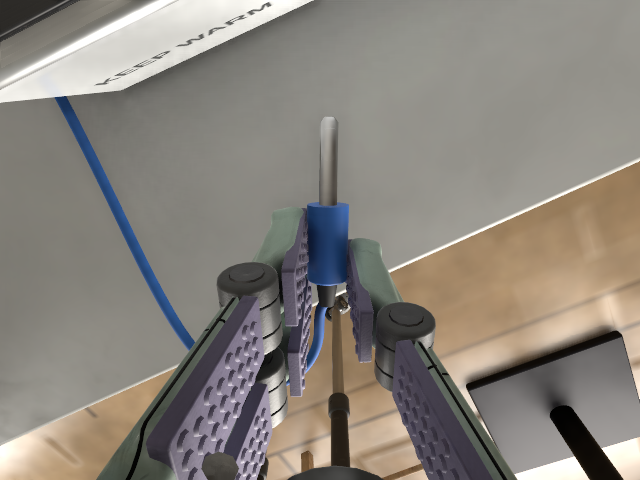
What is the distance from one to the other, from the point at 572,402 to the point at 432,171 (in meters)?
1.476

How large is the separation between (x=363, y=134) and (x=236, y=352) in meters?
0.126

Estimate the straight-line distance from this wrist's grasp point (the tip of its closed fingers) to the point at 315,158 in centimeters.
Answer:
7.0

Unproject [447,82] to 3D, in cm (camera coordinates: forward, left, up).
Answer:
(16.2, -5.5, 6.8)

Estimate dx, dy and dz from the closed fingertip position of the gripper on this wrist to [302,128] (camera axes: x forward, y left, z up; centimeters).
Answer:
(3.9, 1.1, 6.6)

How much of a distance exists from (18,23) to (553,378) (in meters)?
1.502

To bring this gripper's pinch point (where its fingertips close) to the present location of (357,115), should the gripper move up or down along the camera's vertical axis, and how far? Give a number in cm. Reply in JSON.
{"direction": "up", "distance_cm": 7.1}

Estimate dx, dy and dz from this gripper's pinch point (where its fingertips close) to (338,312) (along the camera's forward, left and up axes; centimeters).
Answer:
(93.9, -5.0, -19.2)

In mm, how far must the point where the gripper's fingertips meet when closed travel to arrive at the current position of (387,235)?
70

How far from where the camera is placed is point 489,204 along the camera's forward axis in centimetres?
18.4

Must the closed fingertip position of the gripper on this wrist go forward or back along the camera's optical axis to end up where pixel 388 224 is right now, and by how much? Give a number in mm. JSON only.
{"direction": "forward", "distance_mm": 58}

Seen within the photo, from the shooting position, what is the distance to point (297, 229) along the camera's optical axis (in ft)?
0.392

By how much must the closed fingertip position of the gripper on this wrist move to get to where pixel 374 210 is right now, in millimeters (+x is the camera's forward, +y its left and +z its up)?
(55, -24, 30)

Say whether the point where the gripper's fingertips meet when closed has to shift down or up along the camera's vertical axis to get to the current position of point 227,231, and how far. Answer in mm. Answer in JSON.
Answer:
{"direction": "up", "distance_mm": 19}

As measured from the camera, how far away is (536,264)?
42.99 inches

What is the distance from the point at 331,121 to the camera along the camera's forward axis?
124mm

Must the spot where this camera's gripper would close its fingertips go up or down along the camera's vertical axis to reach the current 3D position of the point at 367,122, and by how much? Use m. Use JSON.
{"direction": "up", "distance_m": 0.068}

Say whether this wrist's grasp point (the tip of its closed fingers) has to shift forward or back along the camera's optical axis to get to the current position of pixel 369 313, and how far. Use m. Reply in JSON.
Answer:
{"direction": "back", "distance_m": 0.031}

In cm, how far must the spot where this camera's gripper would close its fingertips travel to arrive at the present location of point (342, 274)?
0.6

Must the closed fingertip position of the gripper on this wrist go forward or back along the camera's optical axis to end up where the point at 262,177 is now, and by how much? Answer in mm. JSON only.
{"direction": "forward", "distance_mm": 49}
